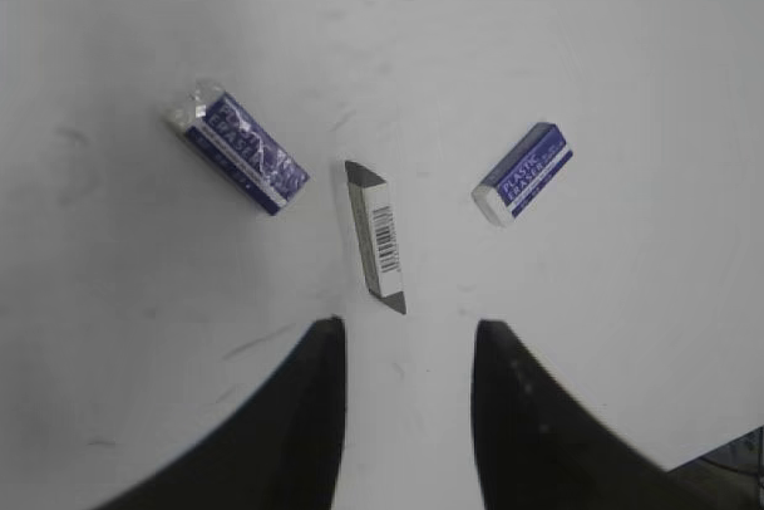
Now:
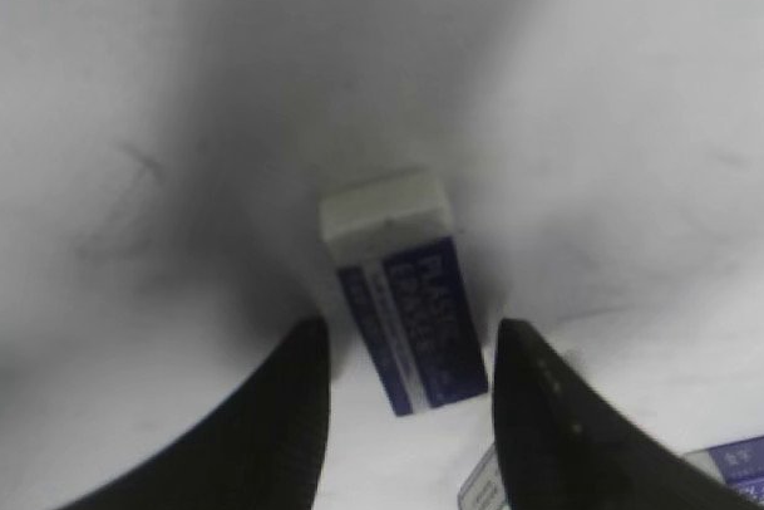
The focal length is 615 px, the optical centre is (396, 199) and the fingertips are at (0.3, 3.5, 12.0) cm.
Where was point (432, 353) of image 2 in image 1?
[261, 162]
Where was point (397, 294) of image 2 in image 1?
[221, 134]
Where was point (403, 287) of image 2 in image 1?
[221, 128]
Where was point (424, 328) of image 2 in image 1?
[247, 148]
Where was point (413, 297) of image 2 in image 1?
[229, 132]
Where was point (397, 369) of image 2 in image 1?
[253, 183]
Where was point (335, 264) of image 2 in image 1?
[182, 131]
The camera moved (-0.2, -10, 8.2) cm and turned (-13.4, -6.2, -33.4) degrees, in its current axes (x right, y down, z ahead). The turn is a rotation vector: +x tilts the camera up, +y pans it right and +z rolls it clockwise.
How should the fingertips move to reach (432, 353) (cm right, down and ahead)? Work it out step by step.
Same point in image 1: (261, 162)
Lens distortion: small
Corrected for the turn = (261, 162) rotated by (13.4, 6.2, 33.4) degrees = (407, -31)
Disparity in y = -31 - 353 = -384 px
Pixels from centre = -31 - 199 = -230 px
Depth = (focal length * move down - pixels from centre * move ahead) / disparity = (615 * (-10) - (-230) * 8.2) / (-384) = (-6150 - (-1886)) / (-384) = -4264 / (-384) = 11.1 cm
Right of the camera = (x - centre x) * depth / focal length = (432 - 396) * 11.1 / 615 = 0.6 cm
Down from the camera = (y - centre y) * depth / focal length = (353 - 199) * 11.1 / 615 = 2.8 cm
Offset = (right, down, depth) - fingertips = (0.6, 2.8, 11.1) - (0.3, 3.5, 12.0) = (0.3, -0.7, -0.9) cm
If I closed now, would that point be between the fingertips? maybe
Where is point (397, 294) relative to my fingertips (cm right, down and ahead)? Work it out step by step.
Same point in image 1: (221, 134)
Lens distortion: small
Corrected for the turn = (221, 134) rotated by (13.4, 6.2, 33.4) degrees = (388, -80)
Disparity in y = -80 - 294 = -374 px
Pixels from centre = -80 - 199 = -279 px
Depth = (focal length * move down - pixels from centre * move ahead) / disparity = (615 * (-10) - (-279) * 8.2) / (-374) = (-6150 - (-2287.8)) / (-374) = -3862.2 / (-374) = 10.3 cm
Right of the camera = (x - centre x) * depth / focal length = (397 - 396) * 10.3 / 615 = 0.0 cm
Down from the camera = (y - centre y) * depth / focal length = (294 - 199) * 10.3 / 615 = 1.6 cm
Offset = (right, down, depth) - fingertips = (0.0, 1.6, 10.3) - (0.3, 3.5, 12.0) = (-0.3, -1.9, -1.7) cm
If I closed now, would that point be between the fingertips? no
